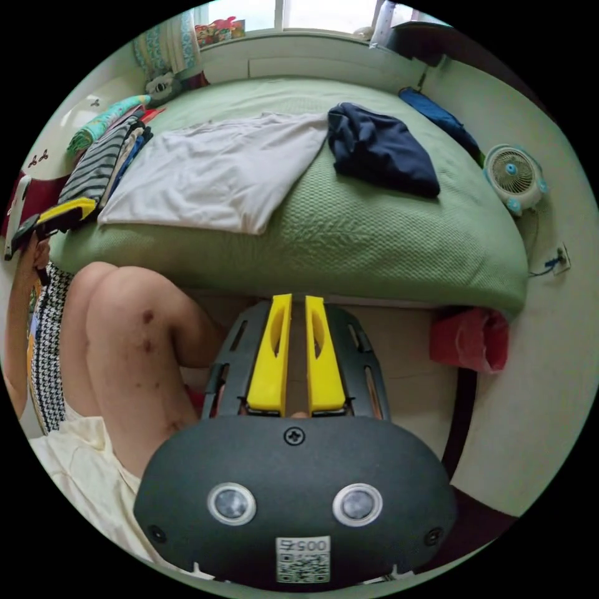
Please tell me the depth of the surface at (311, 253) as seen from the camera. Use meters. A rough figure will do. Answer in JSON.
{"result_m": 0.25}
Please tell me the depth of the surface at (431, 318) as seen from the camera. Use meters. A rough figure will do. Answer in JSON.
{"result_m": 0.71}
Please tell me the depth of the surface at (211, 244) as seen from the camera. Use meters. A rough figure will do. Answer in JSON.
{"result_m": 0.25}
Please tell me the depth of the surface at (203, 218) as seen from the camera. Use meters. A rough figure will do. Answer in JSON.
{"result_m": 0.23}
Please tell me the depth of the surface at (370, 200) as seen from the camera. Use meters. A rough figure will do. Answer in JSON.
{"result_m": 0.24}
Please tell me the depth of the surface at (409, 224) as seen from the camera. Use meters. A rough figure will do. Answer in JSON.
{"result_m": 0.24}
